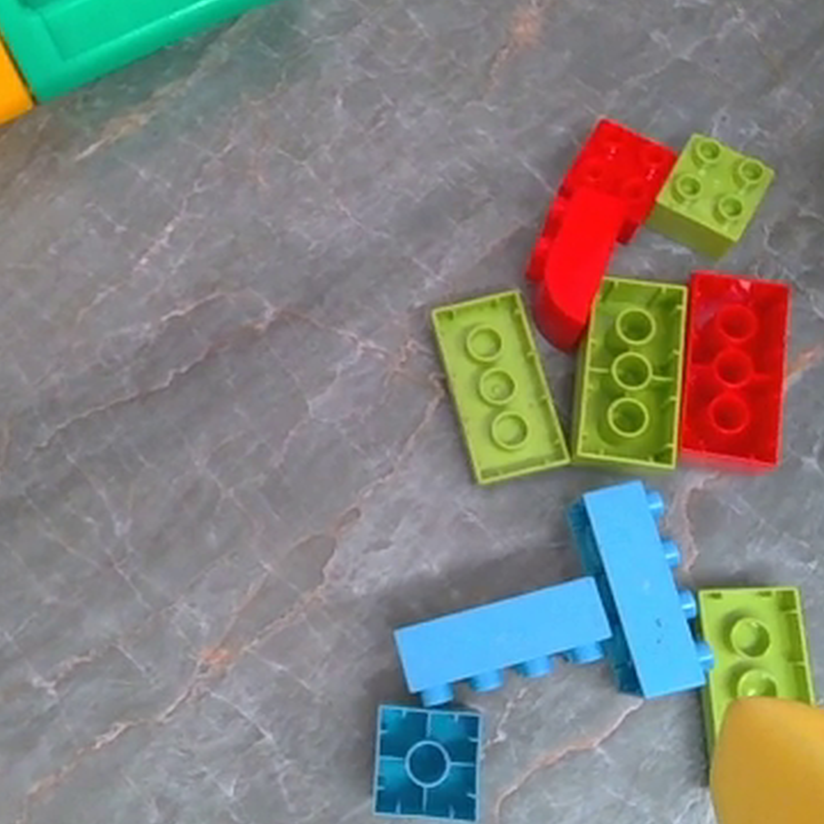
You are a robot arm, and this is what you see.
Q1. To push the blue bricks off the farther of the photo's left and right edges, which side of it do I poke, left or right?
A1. right

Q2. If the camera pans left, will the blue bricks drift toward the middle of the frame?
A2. no

